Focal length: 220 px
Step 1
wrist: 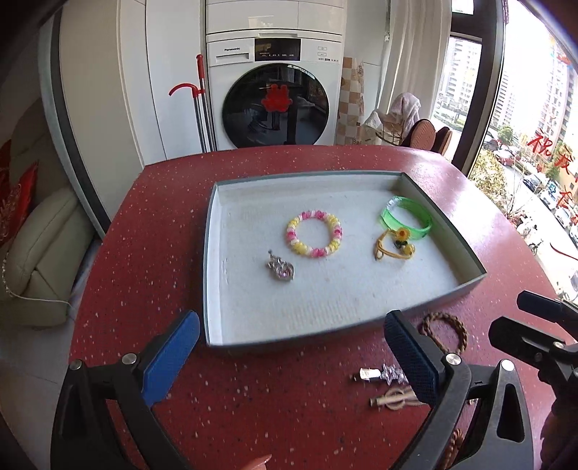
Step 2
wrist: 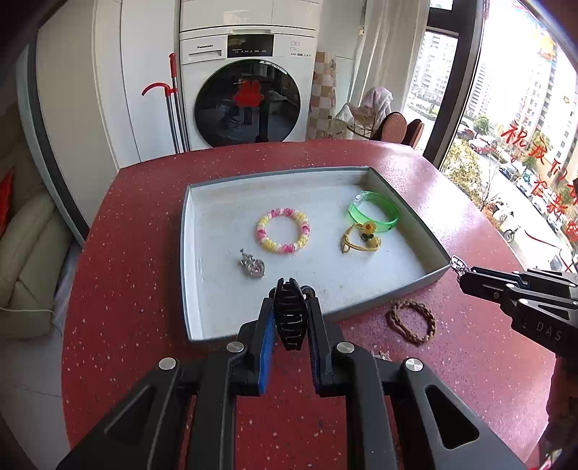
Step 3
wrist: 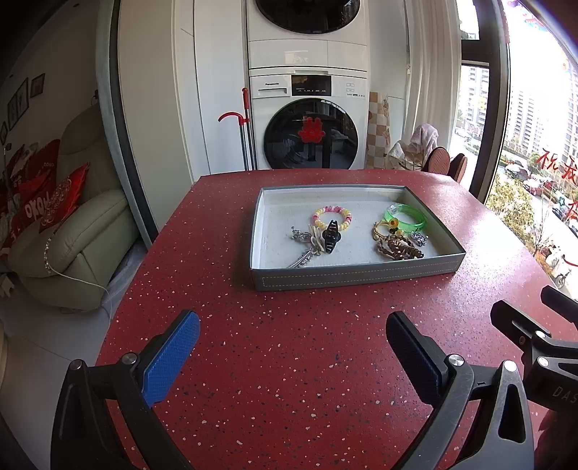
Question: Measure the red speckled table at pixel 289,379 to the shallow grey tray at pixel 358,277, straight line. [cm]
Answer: 13.6 centimetres

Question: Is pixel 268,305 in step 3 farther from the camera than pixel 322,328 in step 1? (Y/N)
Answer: Y

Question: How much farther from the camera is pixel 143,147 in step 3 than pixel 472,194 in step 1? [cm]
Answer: 34.4 centimetres

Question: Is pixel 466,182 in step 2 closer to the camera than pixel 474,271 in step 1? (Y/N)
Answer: N

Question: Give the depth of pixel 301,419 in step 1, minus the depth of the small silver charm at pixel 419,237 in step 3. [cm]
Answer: -17.6 centimetres

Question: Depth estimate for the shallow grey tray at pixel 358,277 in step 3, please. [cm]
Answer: 24.7 centimetres

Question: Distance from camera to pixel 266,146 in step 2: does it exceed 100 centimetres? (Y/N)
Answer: N

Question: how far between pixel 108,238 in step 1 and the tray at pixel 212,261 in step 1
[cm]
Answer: 20.1 centimetres

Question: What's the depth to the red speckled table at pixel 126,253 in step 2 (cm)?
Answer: 23.4 centimetres

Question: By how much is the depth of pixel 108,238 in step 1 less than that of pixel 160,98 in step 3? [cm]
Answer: 34.7 centimetres

